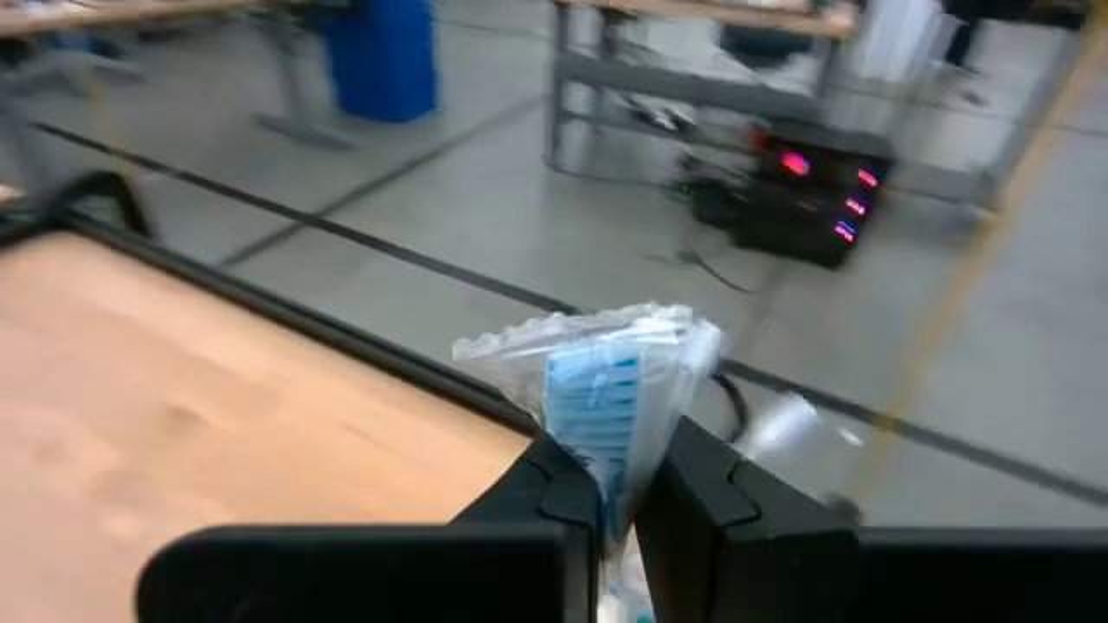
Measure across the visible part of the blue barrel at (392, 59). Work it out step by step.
True size ≈ 58.3 cm
Edges: (330, 64), (433, 57)
Size in pixels = √((433 - 330)² + (64 - 57)²) = 103 px
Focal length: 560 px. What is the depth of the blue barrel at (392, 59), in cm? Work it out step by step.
Distance = focal length · true size / size in pixels = 560 · 58.3 / 103 = 317.0 cm
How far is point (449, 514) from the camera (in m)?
0.38
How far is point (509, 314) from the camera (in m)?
1.88
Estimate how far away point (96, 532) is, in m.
0.36
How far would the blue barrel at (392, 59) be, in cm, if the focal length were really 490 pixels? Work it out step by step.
Distance = focal length · true size / size in pixels = 490 · 58.3 / 103 = 277.3 cm
